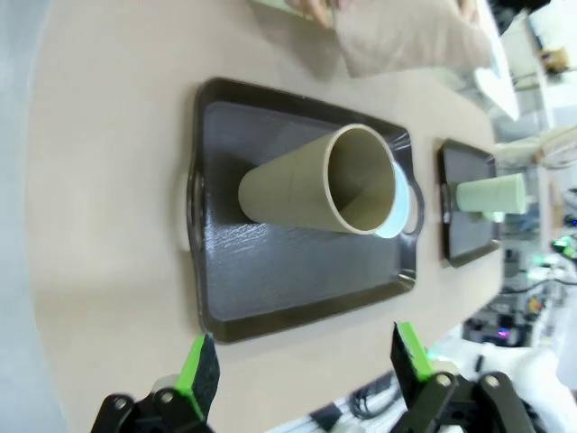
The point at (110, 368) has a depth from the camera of 27.6 cm.
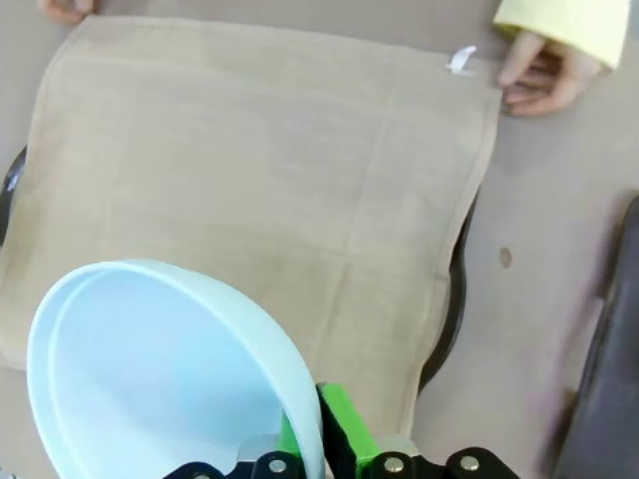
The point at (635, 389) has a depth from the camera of 36.7 cm.
